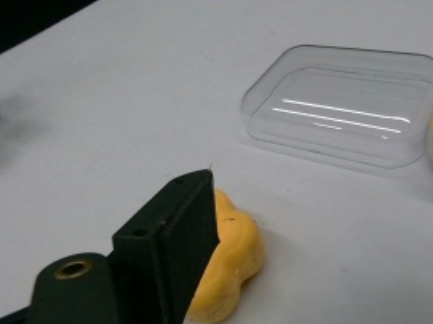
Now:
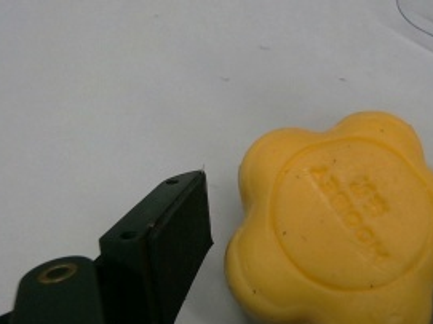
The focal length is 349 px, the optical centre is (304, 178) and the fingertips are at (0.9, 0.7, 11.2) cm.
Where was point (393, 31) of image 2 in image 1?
[243, 145]
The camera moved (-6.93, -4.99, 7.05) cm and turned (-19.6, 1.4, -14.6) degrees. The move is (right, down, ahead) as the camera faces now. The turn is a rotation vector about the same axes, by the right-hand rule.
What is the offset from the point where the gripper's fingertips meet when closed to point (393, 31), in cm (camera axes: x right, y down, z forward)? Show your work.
In image 1: (243, 145)
Lens distortion: small
With the camera's turn undone = (243, 145) rotated by (19.6, -1.4, 14.6) degrees = (255, -2)
Parallax in x = 255 − 393 = -138 px
Pixels from centre = 255 − 304 = -49 px
Depth = (focal length × move right − pixels from centre × move ahead) ÷ parallax = (349 × (-6.93) − (-49) × 7.05) ÷ (-138) = (-2418.57 − (-345.45)) ÷ (-138) = -2073.12 ÷ (-138) = 15.0 cm
Right of the camera = (x − centre x) × depth ÷ focal length = (393 − 304) × 15.0 ÷ 349 = 3.8 cm
Down from the camera = (y − centre y) × depth ÷ focal length = (31 − 178) × 15.0 ÷ 349 = -6.3 cm
From the fingertips = (right, down, depth) − fingertips = (3.8, -6.3, 15.0) − (0.9, 0.7, 11.2) = (2.9, -7.0, 3.8) cm
Is that point where the fingertips would close? no
